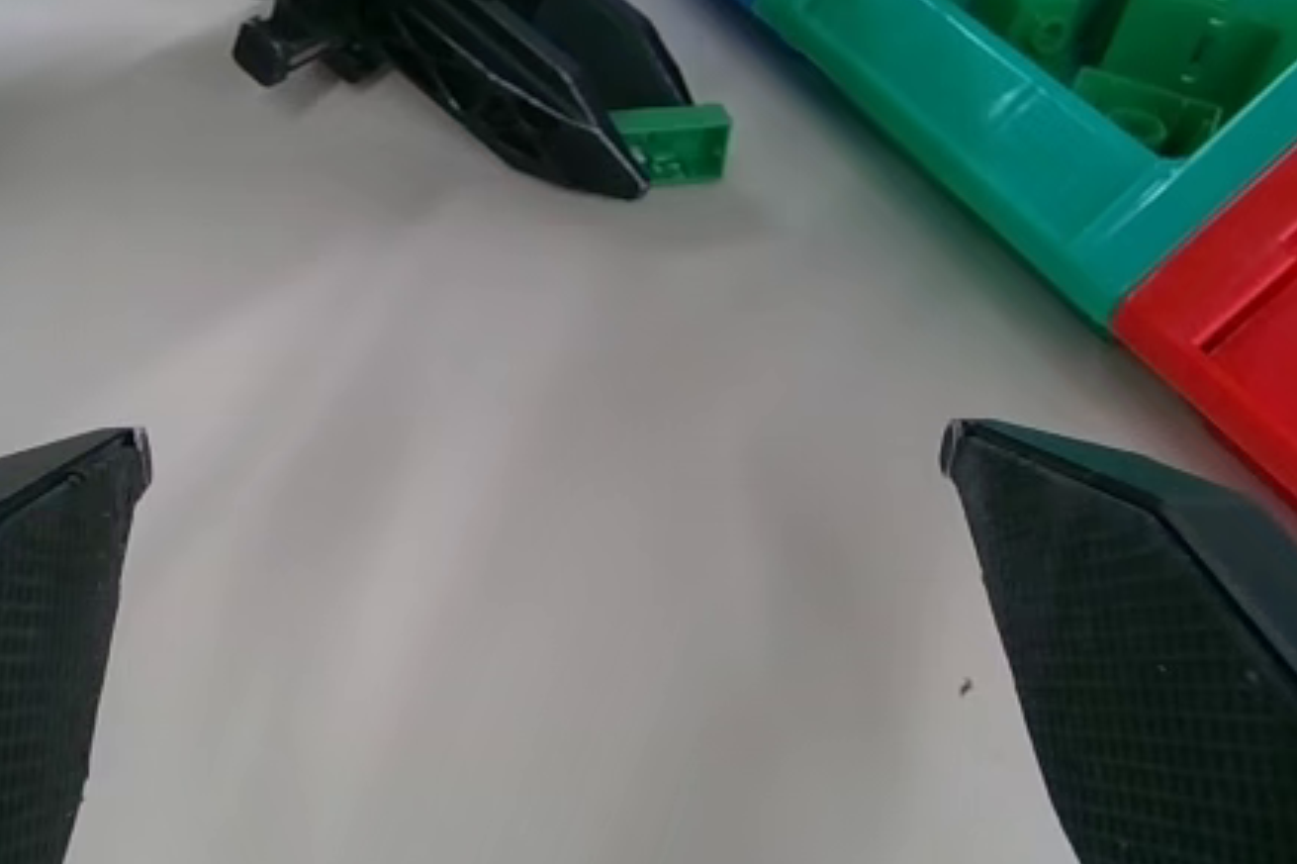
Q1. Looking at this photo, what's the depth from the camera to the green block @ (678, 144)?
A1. Approximately 10.5in.

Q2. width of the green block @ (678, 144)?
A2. Approximately 0.9in.

